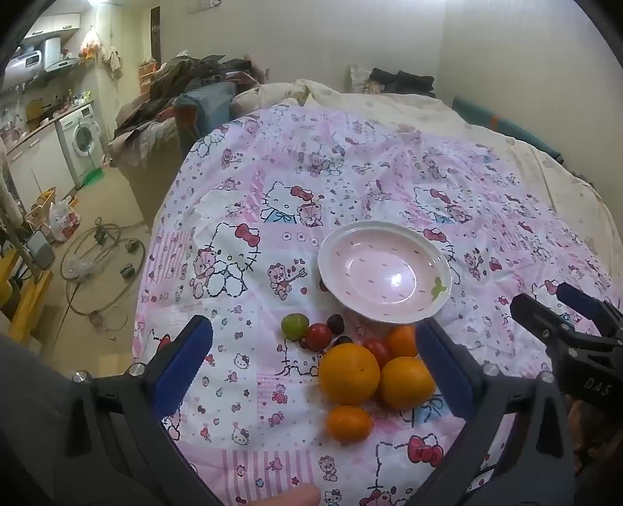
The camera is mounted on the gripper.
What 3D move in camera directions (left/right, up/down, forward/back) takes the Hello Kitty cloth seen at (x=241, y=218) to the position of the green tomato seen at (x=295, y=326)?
9.5 cm right, then 13.3 cm down, then 12.2 cm back
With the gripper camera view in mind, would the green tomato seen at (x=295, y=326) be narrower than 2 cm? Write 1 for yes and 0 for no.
0
